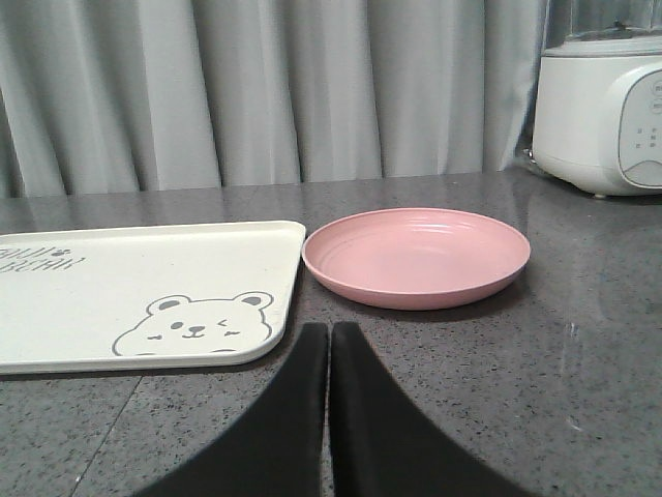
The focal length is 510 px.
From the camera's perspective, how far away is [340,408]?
0.291 ft

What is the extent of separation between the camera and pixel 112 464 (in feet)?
0.90

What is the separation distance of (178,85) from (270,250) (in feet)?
1.20

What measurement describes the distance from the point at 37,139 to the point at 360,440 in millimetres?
878

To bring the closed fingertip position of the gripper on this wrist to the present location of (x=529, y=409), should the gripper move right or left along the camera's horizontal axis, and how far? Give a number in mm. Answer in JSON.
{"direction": "right", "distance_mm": 112}

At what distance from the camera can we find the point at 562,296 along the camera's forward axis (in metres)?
0.41

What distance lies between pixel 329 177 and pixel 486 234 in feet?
1.22

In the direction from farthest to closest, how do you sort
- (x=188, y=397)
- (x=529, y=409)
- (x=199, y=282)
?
(x=199, y=282) → (x=188, y=397) → (x=529, y=409)

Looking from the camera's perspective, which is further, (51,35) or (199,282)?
(51,35)

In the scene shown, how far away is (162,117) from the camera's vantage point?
77.9cm

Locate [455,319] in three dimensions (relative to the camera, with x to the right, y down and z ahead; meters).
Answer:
(0.094, 0.065, 0.386)

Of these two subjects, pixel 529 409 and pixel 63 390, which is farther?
pixel 63 390

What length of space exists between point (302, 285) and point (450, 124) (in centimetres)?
43.5

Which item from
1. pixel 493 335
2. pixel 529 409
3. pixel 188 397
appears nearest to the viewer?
pixel 529 409

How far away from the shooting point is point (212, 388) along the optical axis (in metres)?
0.33

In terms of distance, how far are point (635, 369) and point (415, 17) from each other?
1.909 ft

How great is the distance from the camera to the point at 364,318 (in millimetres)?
394

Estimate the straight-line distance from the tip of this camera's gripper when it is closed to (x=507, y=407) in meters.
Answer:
0.21

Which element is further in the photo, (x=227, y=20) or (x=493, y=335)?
(x=227, y=20)

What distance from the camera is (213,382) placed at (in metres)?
0.33

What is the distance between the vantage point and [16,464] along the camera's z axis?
27.8 centimetres

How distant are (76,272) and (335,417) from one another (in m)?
0.48

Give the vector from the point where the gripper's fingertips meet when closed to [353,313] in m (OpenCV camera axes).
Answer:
(0.018, 0.034, 0.283)

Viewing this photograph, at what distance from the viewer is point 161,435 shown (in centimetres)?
29.1

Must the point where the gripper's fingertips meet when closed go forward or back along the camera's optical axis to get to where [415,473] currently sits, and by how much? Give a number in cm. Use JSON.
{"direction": "back", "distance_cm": 5.7}

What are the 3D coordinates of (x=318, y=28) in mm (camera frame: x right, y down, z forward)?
(-17, -296, 746)

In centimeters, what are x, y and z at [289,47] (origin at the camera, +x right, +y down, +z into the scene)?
(-6.0, -27.0, 75.0)
